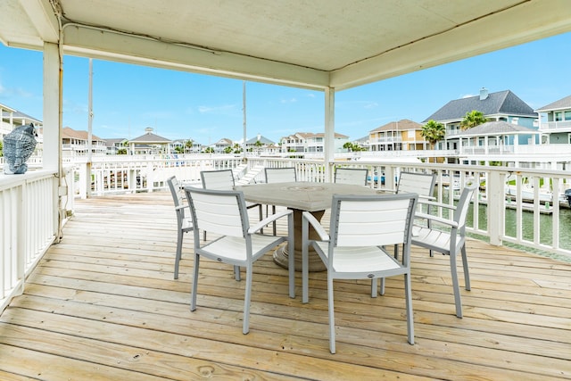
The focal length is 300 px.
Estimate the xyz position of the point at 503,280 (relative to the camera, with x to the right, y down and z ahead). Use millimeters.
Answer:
(1801, 744, 2465)

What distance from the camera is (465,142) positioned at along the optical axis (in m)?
9.22

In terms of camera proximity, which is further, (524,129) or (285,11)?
(524,129)

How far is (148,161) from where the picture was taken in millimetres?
7875

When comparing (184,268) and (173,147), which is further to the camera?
(173,147)

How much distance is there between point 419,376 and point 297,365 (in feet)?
1.85

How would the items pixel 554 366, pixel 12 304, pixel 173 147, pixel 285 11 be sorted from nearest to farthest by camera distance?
1. pixel 554 366
2. pixel 12 304
3. pixel 285 11
4. pixel 173 147

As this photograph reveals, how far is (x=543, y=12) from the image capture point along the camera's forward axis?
10.2 feet

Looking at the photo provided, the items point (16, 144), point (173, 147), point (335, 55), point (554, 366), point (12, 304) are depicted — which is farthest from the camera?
point (173, 147)

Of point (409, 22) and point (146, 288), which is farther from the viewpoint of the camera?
point (409, 22)

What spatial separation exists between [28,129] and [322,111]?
4985 millimetres

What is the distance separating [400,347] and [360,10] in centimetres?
335

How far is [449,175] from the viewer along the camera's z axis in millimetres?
3961

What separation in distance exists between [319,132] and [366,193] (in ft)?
16.0

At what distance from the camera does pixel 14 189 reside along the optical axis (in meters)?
2.18

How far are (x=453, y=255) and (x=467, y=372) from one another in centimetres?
74

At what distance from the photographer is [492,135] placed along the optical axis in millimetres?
8477

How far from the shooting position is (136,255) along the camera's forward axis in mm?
3145

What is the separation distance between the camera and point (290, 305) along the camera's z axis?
2.05 metres

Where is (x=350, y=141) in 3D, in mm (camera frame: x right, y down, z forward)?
(1861, -1412, 8594)

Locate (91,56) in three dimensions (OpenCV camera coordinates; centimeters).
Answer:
(-275, -190, 423)

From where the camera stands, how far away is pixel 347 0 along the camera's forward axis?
10.3 ft

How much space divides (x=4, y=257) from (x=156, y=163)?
6.57 metres
